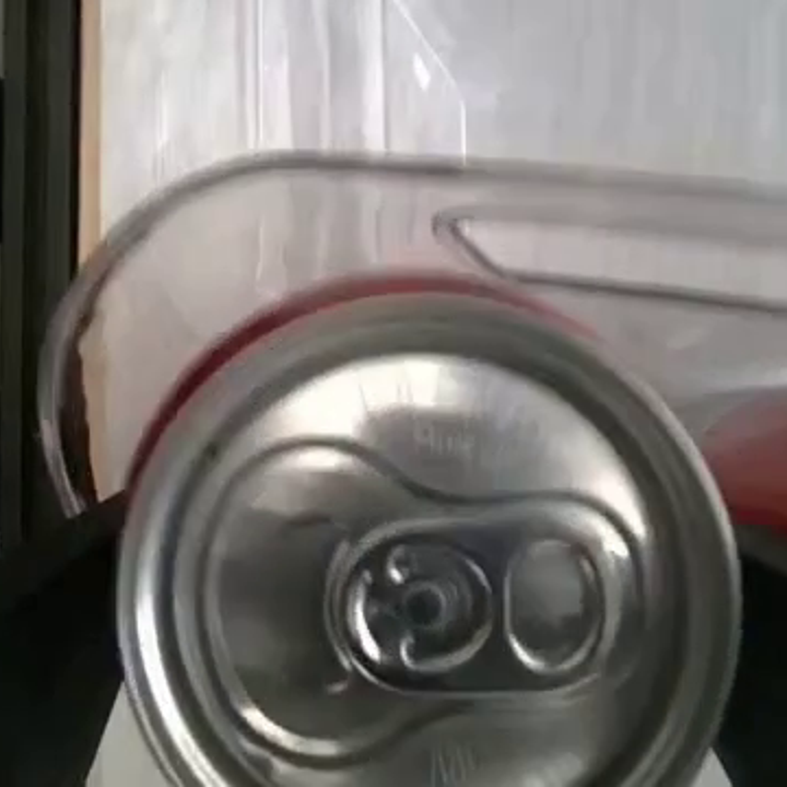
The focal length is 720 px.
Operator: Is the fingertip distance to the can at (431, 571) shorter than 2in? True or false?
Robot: true
